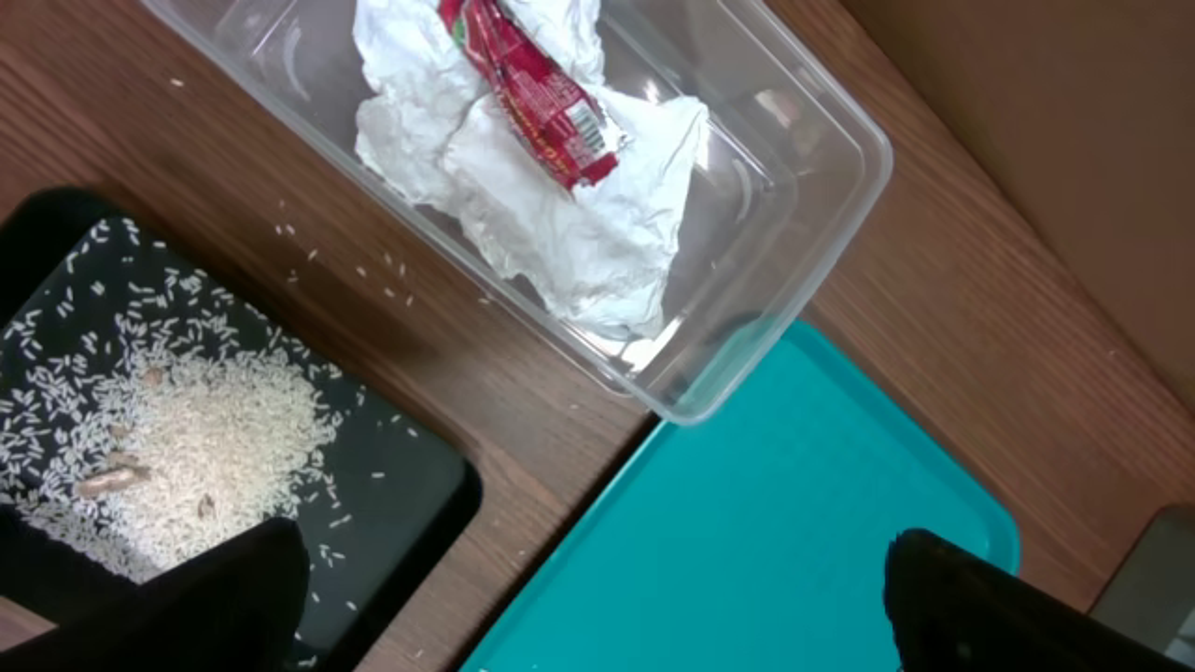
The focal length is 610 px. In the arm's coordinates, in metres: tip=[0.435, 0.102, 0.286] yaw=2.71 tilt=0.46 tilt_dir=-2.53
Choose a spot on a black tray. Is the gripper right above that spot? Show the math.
Black tray: at (413, 510)
Spot straight below the gripper: (487, 360)
Offset right in the picture: about -0.045 m
Offset up in the picture: about -0.093 m
Picture right, in the arm's axes = (cos(yaw), sin(yaw)) = (cos(2.71), sin(2.71)) = (-0.908, 0.418)
Picture up, in the arm's axes = (-sin(yaw), cos(yaw)) = (-0.418, -0.908)
Move = offset right * picture right + offset up * picture up = -0.045 * (-0.908, 0.418) + (-0.093) * (-0.418, -0.908) = (0.080, 0.066) m
Goal = tip + move = (0.435, 0.102) + (0.080, 0.066) = (0.515, 0.168) m
Length of the move = sqrt(0.080^2 + 0.066^2) = 0.104 m
Lined up (within 0.02 m)? 0.104 >= 0.02, so no
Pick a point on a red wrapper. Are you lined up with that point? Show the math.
Red wrapper: at (557, 118)
Spot straight below the gripper: (487, 360)
Offset right in the picture: about 0.038 m
Offset up in the picture: about 0.141 m
Picture right, in the arm's axes = (cos(yaw), sin(yaw)) = (cos(2.71), sin(2.71)) = (-0.908, 0.418)
Picture up, in the arm's axes = (-sin(yaw), cos(yaw)) = (-0.418, -0.908)
Move = offset right * picture right + offset up * picture up = 0.038 * (-0.908, 0.418) + 0.141 * (-0.418, -0.908) = (-0.093, -0.112) m
Goal = tip + move = (0.435, 0.102) + (-0.093, -0.112) = (0.342, -0.010) m
Length of the move = sqrt((-0.093)^2 + (-0.112)^2) = 0.146 m
Lined up (within 0.02 m)? 0.146 >= 0.02, so no
